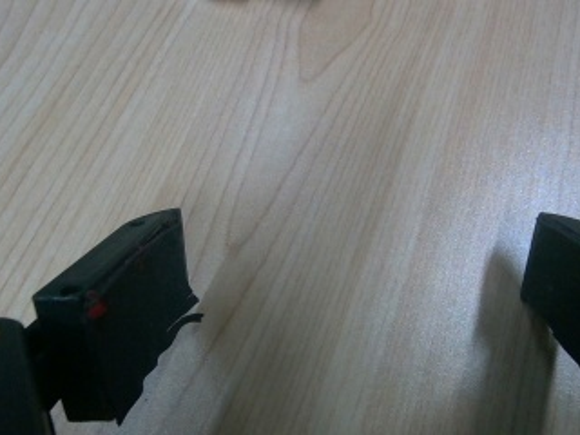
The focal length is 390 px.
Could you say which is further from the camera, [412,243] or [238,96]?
[238,96]

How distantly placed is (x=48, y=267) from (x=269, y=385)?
0.235 feet

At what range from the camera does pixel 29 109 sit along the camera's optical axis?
13.9 centimetres

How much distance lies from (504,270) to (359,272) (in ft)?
0.123

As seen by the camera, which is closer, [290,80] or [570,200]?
[570,200]

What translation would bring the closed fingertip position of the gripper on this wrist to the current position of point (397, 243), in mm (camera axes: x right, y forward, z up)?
(11, -8, 1)

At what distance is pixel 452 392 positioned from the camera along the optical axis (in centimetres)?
8.9

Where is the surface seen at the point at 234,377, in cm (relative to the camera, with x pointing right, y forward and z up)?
(-1.3, 9.8, -3.9)

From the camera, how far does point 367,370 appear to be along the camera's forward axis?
0.094 meters

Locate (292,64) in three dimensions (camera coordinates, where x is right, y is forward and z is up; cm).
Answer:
(0.1, 13.0, 5.1)

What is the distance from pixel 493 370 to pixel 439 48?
98 millimetres

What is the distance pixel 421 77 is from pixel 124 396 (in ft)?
0.379

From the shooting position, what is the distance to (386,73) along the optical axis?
4.88 inches

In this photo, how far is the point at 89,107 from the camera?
0.444 feet

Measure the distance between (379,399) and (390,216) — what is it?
4.7 cm

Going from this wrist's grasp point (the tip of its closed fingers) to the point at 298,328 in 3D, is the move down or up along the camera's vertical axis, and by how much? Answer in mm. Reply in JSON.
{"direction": "down", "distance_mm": 21}

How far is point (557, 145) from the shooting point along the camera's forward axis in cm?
10.8

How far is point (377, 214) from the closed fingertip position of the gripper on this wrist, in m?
0.012

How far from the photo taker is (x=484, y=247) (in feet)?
0.329

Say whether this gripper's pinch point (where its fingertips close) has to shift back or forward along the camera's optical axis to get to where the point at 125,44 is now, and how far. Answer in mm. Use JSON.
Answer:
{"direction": "forward", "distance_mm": 31}

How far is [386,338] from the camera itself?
0.096m

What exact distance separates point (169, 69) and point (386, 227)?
0.091m

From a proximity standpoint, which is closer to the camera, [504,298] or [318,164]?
[504,298]

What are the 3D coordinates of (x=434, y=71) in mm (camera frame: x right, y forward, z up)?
(46, 122, 46)

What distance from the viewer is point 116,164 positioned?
0.126m
